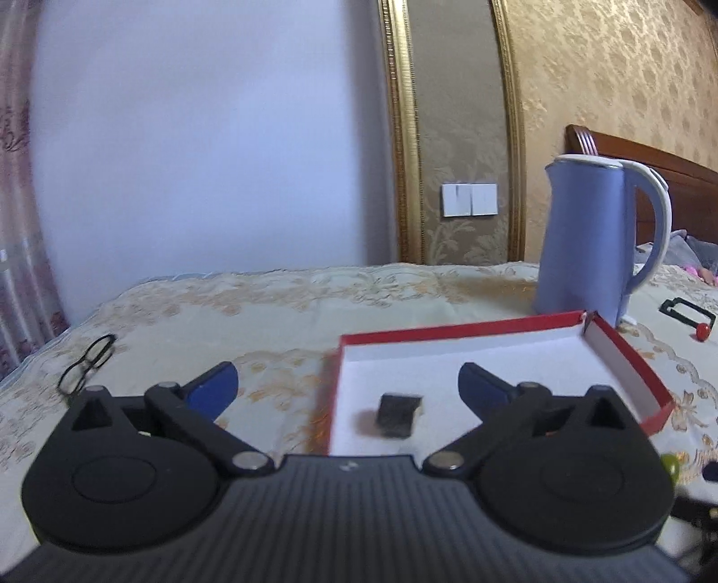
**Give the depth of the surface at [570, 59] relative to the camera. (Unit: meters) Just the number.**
0.796

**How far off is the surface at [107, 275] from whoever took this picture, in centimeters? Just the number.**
91.3

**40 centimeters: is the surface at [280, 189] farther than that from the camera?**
yes

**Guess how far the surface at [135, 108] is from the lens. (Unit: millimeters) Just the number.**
764

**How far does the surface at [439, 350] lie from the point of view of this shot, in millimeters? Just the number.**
363

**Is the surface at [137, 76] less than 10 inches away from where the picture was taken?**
no

